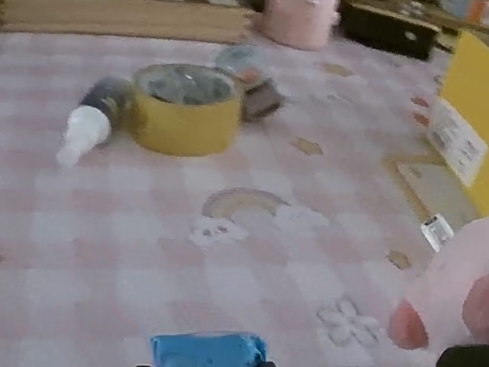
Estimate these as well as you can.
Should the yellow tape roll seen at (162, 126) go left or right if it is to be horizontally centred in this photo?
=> right
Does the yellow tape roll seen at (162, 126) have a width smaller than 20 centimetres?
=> yes
